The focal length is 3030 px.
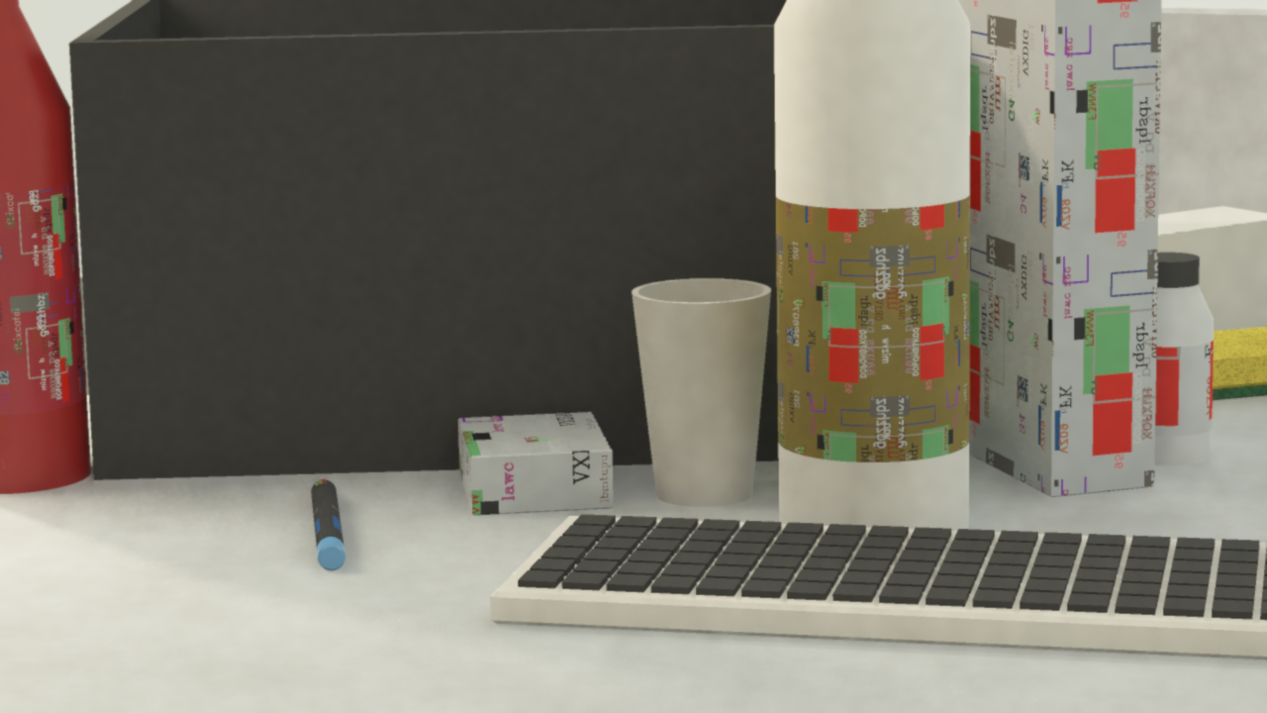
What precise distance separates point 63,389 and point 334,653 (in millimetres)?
339

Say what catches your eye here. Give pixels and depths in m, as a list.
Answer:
- cup (703, 385): 1.432 m
- keyboard (897, 585): 1.250 m

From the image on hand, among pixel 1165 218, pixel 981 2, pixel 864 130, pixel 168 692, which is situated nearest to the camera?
pixel 168 692

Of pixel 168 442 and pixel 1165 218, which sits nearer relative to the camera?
pixel 168 442

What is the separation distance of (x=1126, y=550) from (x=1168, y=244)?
1.645 feet

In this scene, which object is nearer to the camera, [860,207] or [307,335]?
[860,207]

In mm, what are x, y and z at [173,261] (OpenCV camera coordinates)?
(-228, -47, 1506)

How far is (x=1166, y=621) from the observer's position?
3.938 ft

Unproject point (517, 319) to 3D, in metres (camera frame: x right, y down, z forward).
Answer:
(-0.058, -0.019, 1.518)

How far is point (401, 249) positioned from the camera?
1.509 meters

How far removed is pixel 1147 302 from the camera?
1450mm

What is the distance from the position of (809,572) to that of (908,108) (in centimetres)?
21.4

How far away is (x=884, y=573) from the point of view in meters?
1.270

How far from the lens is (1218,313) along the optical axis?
180.4 centimetres

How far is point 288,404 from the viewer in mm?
1522

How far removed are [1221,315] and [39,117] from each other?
726 millimetres

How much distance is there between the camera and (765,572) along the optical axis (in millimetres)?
1270

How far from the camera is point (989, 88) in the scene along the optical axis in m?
1.483
